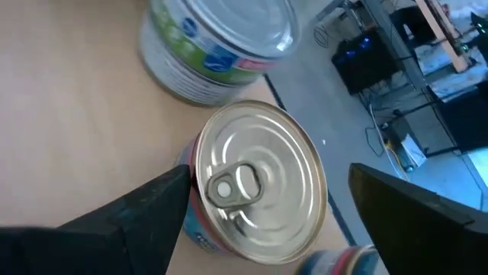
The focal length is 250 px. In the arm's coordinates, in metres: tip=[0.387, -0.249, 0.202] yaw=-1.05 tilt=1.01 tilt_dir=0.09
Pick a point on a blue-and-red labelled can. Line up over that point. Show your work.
Blue-and-red labelled can: at (255, 217)
Where the gripper would land: (204, 208)
Gap right in the picture: about 0.003 m
Gap up in the picture: about -0.013 m
Picture right, in the arm's axes = (cos(yaw), sin(yaw)) = (cos(-1.05), sin(-1.05)) = (0.498, -0.867)
Picture up, in the arm's axes = (-sin(yaw), cos(yaw)) = (0.867, 0.498)
Move = gap right * picture right + gap up * picture up = 0.003 * (0.498, -0.867) + (-0.013) * (0.867, 0.498) = (-0.010, -0.009) m
New position = tip + move = (0.387, -0.249) + (-0.010, -0.009) = (0.377, -0.258) m
Distance to move = sqrt((-0.010)^2 + (-0.009)^2) = 0.013 m
Lined up before moving (within 0.02 m)? 0.013 < 0.02, so yes
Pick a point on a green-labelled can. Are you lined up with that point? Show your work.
Green-labelled can: at (229, 37)
Where the gripper would land: (204, 208)
Gap right in the picture: about -0.027 m, after correcting for the viewing angle (in raw pixels, the point is right of the landing spot)
Gap up in the picture: about 0.065 m
Picture right, in the arm's axes = (cos(yaw), sin(yaw)) = (cos(-1.05), sin(-1.05)) = (0.498, -0.867)
Picture up, in the arm's axes = (-sin(yaw), cos(yaw)) = (0.867, 0.498)
Move = gap right * picture right + gap up * picture up = -0.027 * (0.498, -0.867) + 0.065 * (0.867, 0.498) = (0.043, 0.056) m
New position = tip + move = (0.387, -0.249) + (0.043, 0.056) = (0.430, -0.193) m
Distance to move = sqrt(0.043^2 + 0.056^2) = 0.071 m
Lined up (within 0.02 m)? 0.071 >= 0.02, so no
